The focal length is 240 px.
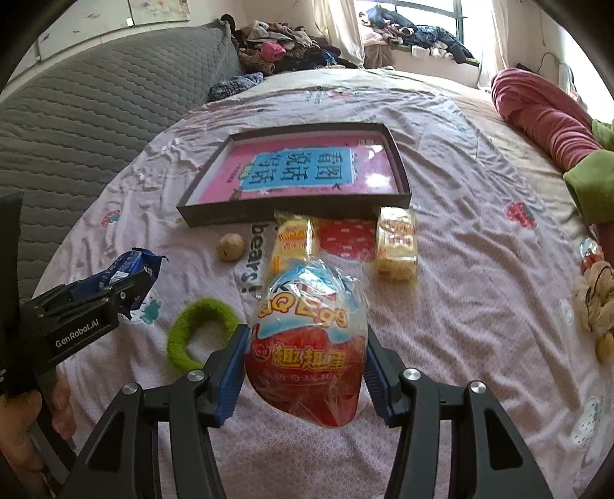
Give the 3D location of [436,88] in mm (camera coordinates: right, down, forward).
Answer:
(611, -832, 718)

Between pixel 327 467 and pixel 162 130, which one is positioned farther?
pixel 162 130

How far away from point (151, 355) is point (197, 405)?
0.175 meters

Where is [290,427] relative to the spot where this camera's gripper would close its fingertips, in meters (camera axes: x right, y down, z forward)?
(-0.011, 0.074, 0.007)

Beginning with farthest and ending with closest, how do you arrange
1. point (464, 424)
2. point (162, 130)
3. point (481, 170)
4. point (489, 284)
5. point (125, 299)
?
point (162, 130) > point (481, 170) > point (489, 284) > point (125, 299) > point (464, 424)

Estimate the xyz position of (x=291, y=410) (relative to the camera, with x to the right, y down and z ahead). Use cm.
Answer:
(-0.5, 5.6, 8.1)

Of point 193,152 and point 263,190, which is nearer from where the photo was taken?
point 263,190

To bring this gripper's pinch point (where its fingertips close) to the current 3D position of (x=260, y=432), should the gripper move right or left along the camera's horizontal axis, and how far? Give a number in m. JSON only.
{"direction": "left", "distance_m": 0.032}

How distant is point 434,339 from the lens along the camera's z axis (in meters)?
0.160

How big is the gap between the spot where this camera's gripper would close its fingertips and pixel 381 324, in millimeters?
75

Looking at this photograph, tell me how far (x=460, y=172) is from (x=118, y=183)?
0.757 m

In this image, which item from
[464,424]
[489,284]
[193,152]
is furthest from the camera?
[193,152]

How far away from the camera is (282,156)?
1.216 feet

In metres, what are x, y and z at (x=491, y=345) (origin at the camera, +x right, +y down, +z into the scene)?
(0.156, 0.065, 0.144)

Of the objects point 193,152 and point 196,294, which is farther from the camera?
point 193,152

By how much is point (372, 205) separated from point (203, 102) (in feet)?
3.823

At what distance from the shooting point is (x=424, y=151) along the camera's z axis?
1.100 ft

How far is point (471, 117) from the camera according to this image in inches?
18.48

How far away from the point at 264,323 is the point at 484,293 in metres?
0.206

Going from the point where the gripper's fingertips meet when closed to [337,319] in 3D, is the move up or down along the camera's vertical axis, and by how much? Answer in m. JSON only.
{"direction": "up", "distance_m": 0.017}

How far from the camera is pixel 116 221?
34.3 centimetres

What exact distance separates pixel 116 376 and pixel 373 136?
0.526 metres

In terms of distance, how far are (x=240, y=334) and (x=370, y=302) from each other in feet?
0.408

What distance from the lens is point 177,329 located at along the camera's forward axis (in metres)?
0.183

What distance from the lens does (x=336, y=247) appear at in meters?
0.243

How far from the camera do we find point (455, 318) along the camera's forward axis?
0.167m

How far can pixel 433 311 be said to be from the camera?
0.175m
